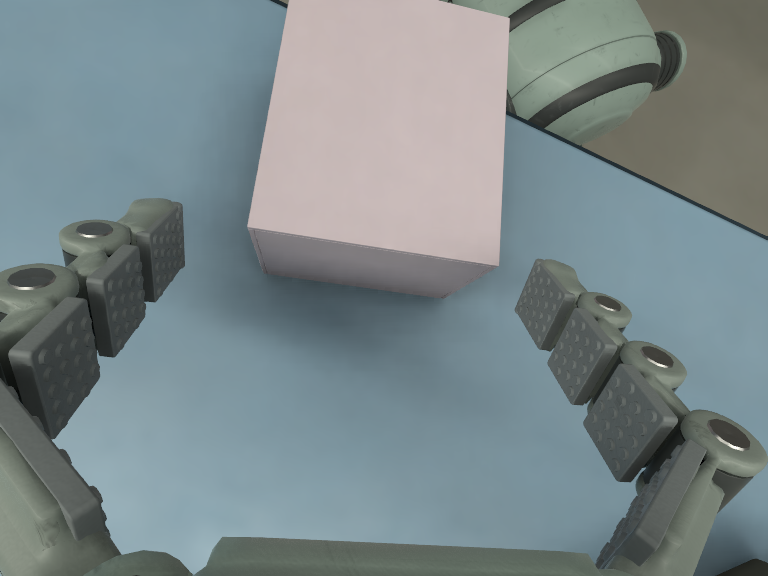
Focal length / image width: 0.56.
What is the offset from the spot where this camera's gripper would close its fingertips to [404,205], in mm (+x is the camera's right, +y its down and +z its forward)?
(14, -21, 9)

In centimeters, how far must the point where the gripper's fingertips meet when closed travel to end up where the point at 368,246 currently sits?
0.7

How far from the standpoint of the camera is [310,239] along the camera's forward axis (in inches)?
6.00

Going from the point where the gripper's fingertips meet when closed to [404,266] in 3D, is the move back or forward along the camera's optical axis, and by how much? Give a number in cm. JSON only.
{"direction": "forward", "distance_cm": 2.4}

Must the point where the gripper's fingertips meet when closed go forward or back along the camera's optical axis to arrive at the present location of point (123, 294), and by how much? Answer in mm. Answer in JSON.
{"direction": "back", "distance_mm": 46}

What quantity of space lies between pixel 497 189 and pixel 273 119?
0.283ft

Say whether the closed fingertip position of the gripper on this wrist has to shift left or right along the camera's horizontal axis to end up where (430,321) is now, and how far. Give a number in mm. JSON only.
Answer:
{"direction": "right", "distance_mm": 30}

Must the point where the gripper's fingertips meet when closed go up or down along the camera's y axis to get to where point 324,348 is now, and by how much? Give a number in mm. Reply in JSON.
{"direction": "down", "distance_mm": 38}

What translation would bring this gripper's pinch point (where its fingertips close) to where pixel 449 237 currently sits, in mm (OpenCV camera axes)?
(30, -9, 10)

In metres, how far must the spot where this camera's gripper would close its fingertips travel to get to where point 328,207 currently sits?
0.023

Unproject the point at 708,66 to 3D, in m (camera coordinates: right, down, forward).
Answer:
(0.982, -0.670, 1.327)

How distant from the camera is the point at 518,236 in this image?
0.238m

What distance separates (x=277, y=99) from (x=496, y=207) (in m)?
0.089

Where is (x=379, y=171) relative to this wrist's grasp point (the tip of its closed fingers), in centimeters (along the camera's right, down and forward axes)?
(0.5, -3.3, 1.0)

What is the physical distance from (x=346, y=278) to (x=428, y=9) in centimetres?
11.7

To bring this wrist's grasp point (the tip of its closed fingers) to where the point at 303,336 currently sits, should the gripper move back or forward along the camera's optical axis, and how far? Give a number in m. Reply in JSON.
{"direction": "forward", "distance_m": 0.057}

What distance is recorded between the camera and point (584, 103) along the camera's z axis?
569 mm

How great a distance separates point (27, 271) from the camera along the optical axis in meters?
0.089

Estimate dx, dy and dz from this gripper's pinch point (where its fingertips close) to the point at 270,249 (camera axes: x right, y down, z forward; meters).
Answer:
(-0.037, -0.006, 0.020)

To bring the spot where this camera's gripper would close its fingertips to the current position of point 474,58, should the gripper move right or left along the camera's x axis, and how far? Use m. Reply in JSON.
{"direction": "right", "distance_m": 0.043}
